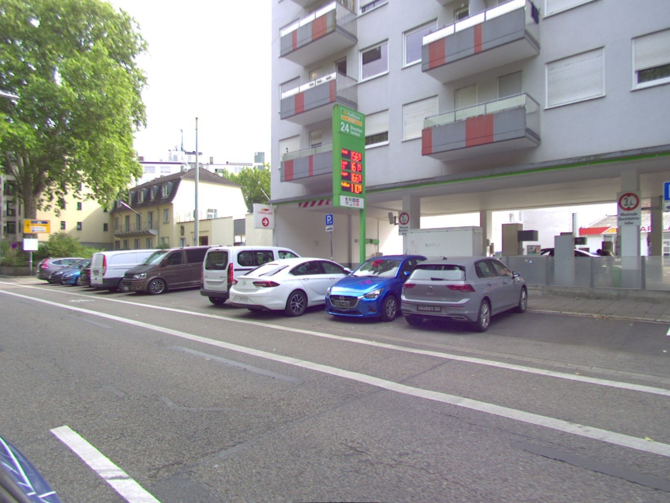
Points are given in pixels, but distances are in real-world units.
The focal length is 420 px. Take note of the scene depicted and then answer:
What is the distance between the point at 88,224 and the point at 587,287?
62401 mm

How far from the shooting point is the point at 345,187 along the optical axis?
14036 millimetres

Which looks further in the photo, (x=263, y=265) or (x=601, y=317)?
(x=263, y=265)

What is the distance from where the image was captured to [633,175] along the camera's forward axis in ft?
39.5

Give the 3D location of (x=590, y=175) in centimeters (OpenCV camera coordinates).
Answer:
(811, -235, 1308)

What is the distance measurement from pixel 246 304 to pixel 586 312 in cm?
821

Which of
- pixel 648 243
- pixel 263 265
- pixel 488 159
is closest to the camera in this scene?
pixel 263 265

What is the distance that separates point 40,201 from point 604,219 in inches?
2651

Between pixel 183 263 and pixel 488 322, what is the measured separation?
14201 mm

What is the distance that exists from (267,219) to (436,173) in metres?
9.47

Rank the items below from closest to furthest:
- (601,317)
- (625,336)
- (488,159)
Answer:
(625,336), (601,317), (488,159)

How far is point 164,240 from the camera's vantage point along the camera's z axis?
50.7 m

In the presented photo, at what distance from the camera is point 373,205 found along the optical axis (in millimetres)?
20294

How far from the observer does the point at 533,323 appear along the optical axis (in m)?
8.85

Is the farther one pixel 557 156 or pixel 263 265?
pixel 557 156

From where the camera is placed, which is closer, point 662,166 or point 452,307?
point 452,307

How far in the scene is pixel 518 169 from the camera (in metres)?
12.8

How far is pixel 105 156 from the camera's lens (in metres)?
39.6

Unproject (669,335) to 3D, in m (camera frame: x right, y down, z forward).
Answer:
(5.99, 1.46, 7.34)

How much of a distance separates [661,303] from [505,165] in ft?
19.0

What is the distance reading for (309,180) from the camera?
18.7 metres

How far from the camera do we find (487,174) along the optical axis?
13600 millimetres

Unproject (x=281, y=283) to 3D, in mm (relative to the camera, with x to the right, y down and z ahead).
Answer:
(-1338, 782, 10441)
